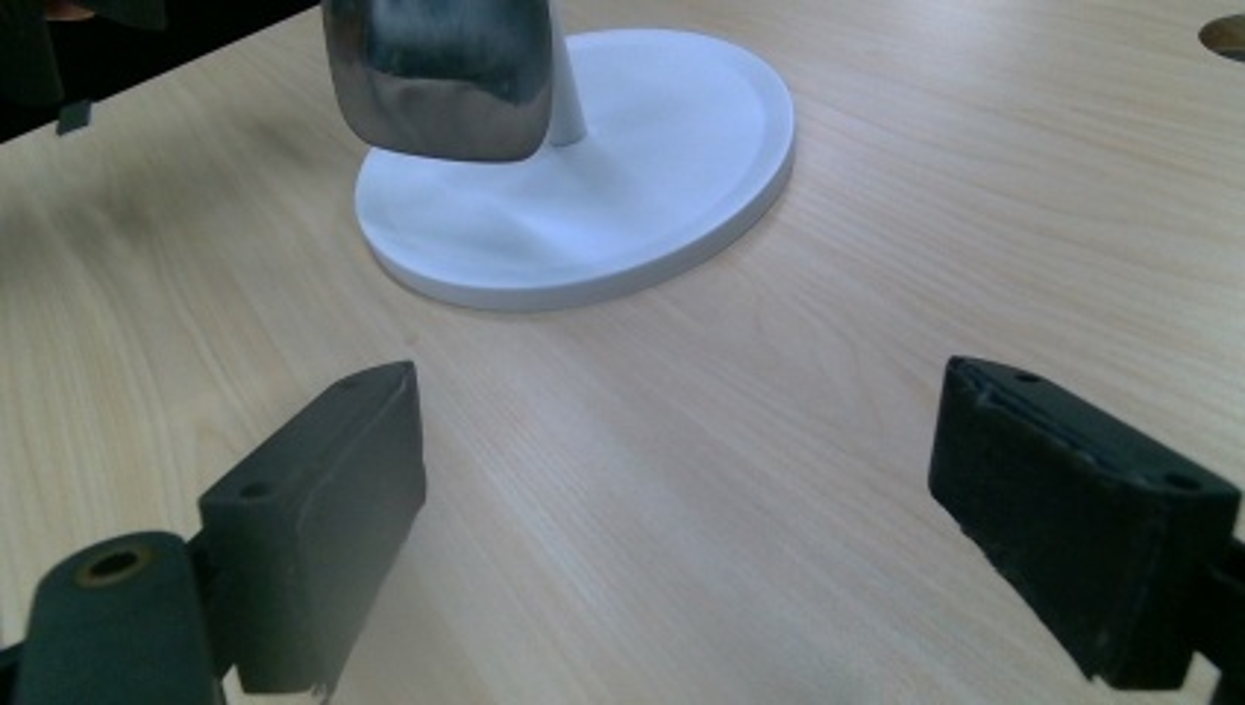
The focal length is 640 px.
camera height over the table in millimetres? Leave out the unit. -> 170
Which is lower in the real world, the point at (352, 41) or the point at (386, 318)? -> point at (386, 318)
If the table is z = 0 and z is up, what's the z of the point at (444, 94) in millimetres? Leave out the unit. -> 73
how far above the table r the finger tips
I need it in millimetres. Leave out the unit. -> 80
